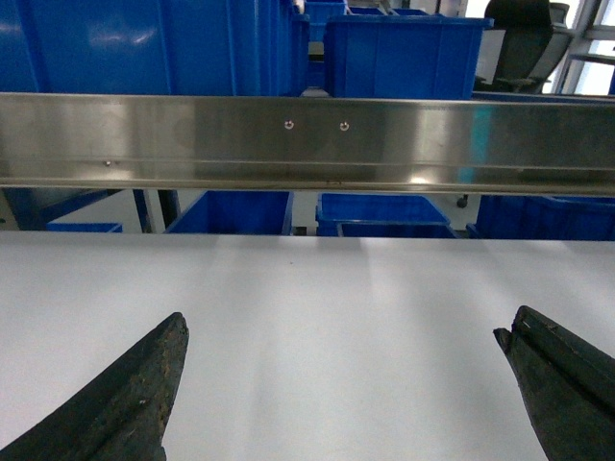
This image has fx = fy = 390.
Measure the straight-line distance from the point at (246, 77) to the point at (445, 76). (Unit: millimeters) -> ~617 millimeters
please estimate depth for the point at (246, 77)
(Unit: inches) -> Maybe 15.6 inches.
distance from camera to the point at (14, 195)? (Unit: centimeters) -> Roughly 60.5 centimeters.
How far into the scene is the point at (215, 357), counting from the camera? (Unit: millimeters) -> Approximately 343 millimeters.
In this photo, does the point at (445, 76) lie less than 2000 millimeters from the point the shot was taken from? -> Yep.
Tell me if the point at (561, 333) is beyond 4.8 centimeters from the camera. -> Yep.
